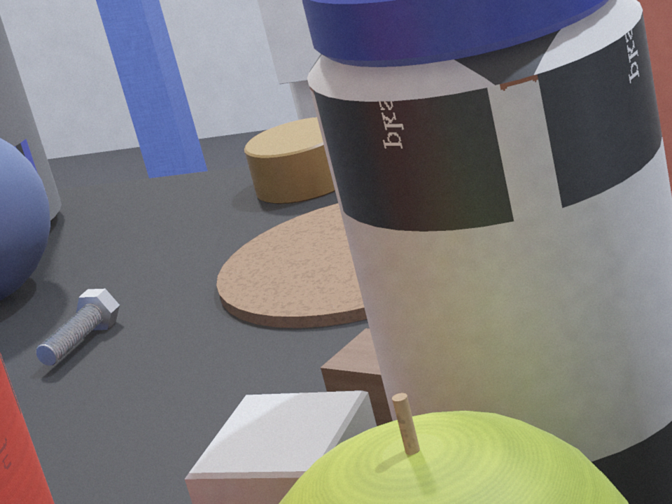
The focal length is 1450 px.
Tell me the distance between the camera and the cylinder @ 290,163. About 54.8 centimetres.
Okay, pixel 426,38 versus pixel 250,344: which one's closer to the camera? Pixel 426,38.
From where this photo was taken, how far away is the bolt @ 85,321? About 47.4 centimetres.
Is pixel 507,43 nearer to the point the photo was taken from than pixel 264,183? Yep.
i need the depth for pixel 242,162 About 315.6 centimetres.
Compute the depth of pixel 155,142 in camera coordinates. About 265.0 centimetres.
How far away from the viewer does pixel 495,50 sit? About 26.3 centimetres.
What is the distance between pixel 242,162 and the cylinder @ 290,163, measured point to point? About 261.9 centimetres.
